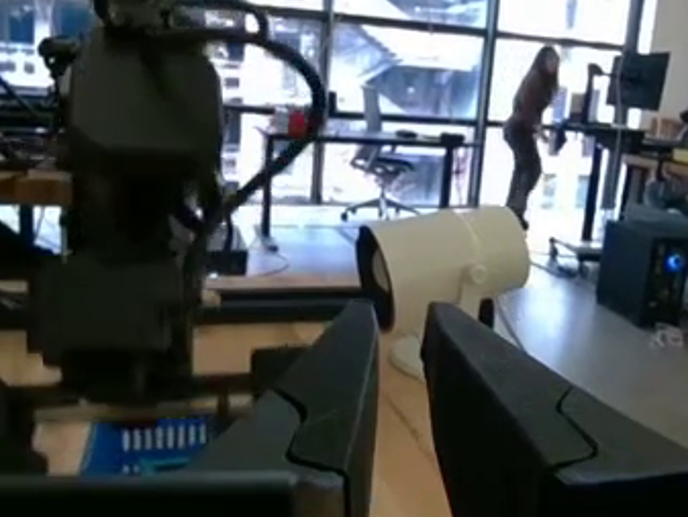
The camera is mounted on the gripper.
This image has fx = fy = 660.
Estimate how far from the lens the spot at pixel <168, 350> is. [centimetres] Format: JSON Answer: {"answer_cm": 27}
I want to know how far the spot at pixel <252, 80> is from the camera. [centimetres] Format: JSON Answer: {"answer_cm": 413}
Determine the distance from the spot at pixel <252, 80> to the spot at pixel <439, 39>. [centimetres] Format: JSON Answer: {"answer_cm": 132}
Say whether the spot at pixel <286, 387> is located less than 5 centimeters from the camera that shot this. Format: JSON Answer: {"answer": false}
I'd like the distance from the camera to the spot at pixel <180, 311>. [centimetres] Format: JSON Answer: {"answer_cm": 26}
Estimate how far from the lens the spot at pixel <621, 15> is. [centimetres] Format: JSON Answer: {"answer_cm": 465}
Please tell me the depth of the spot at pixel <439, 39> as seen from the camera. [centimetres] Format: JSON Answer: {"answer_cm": 444}
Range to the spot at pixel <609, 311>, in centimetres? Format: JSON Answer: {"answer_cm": 349}
